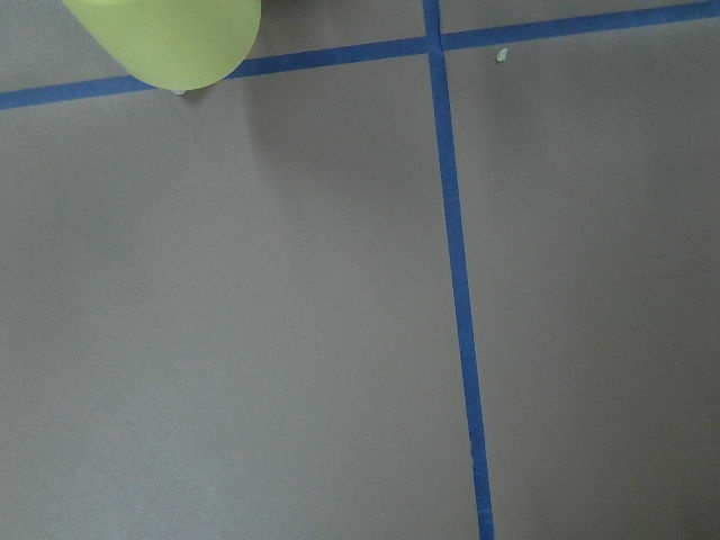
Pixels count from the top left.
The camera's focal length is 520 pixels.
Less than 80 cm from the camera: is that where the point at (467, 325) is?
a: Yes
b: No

a

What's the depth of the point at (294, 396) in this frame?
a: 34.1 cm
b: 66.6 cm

a

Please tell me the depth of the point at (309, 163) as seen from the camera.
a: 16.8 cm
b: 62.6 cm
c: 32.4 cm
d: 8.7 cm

c

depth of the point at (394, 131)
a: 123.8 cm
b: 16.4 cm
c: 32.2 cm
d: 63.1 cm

c

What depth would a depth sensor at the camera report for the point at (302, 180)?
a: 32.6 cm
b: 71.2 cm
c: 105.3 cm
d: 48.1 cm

a

